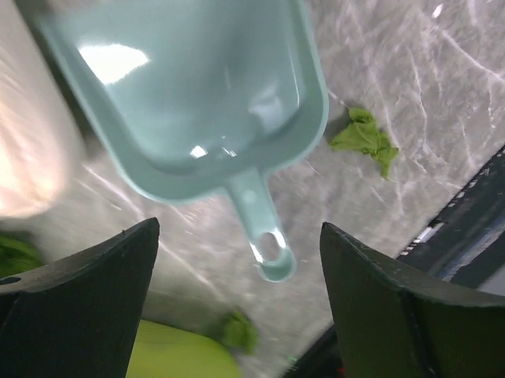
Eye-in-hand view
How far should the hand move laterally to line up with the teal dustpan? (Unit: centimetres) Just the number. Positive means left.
2.8
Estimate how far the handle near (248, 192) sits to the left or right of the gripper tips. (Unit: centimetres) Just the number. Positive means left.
-0.3
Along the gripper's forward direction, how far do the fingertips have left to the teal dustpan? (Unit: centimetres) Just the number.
9.8
